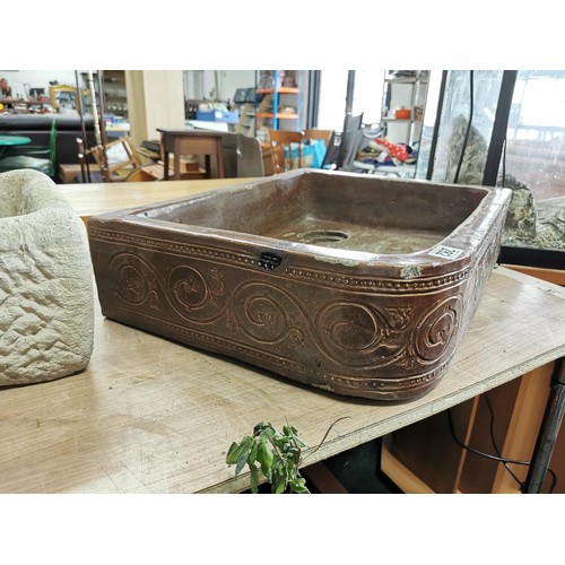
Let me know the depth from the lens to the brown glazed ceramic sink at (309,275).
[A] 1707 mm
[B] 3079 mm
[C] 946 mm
[C]
